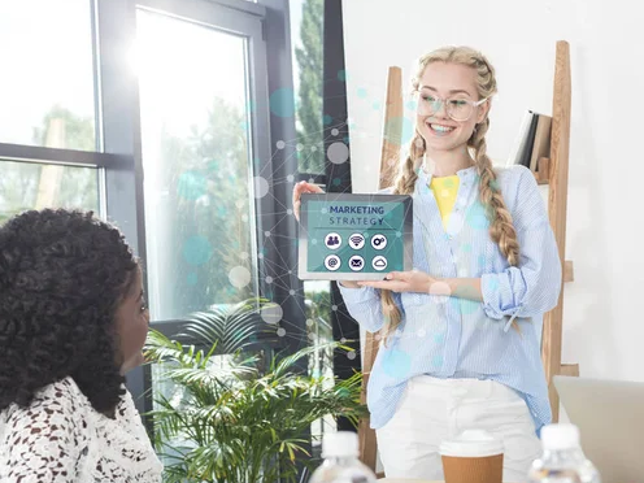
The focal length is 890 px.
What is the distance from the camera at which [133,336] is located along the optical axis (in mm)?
1473

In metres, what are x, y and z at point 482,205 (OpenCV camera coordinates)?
(0.38, -0.08, 2.09)

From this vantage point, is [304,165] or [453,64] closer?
[453,64]

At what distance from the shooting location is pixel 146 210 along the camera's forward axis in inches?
134

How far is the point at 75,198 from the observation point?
3.24m

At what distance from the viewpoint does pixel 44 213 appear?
4.58 ft

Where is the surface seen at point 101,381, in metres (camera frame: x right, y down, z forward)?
(-0.35, 0.22, 1.39)

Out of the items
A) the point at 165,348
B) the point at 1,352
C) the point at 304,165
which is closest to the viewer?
the point at 1,352

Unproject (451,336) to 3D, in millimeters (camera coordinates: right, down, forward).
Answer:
(299, 221, 2056)

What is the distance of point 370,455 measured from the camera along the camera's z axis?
3347 mm

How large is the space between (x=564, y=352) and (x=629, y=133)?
2.54 ft

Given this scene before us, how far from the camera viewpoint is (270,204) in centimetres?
371

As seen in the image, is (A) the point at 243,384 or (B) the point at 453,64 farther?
(A) the point at 243,384

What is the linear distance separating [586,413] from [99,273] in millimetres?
779

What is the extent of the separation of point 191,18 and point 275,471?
1.79 meters

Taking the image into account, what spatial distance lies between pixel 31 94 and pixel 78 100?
0.20 m

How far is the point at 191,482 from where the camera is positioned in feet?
10.4

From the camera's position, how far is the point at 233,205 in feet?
11.9

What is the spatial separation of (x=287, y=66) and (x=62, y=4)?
0.94 metres

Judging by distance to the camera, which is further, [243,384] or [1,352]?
[243,384]

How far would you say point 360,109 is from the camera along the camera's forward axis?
3710mm

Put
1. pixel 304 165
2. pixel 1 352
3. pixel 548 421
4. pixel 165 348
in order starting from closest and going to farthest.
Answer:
pixel 1 352 → pixel 548 421 → pixel 165 348 → pixel 304 165

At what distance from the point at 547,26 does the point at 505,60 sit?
0.66ft
